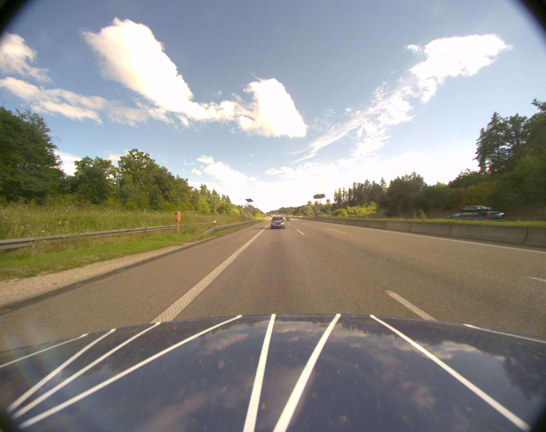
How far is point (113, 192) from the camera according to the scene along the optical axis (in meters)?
50.7

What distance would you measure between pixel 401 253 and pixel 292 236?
8.68 meters

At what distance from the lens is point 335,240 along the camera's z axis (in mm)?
12236

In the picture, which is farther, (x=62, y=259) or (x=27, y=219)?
(x=27, y=219)

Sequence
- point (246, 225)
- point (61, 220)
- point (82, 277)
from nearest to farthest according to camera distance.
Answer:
1. point (82, 277)
2. point (61, 220)
3. point (246, 225)

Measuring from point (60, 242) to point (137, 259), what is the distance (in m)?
2.97

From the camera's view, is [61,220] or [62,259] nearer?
[62,259]

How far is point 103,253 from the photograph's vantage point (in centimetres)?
805

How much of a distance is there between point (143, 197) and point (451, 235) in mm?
42800

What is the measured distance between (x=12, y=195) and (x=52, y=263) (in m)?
34.0

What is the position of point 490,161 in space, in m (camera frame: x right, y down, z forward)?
(75.25, -19.75, 66.55)

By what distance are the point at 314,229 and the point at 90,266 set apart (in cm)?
1891

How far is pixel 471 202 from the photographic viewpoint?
33.6 meters

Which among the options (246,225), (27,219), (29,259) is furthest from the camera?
(246,225)

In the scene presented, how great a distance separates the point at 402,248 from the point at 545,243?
16.1 ft

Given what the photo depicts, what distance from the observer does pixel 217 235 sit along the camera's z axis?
1693 cm

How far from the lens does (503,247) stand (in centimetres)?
850

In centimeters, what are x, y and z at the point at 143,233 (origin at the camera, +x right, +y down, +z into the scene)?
(-902, 105, 1329)

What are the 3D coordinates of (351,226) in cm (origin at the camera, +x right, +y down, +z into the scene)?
(1032, 106, 2571)

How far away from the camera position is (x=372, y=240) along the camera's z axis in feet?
38.2

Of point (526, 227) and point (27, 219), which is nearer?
point (526, 227)

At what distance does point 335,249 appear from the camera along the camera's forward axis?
9.17 m

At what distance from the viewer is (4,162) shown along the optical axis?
25.0 m
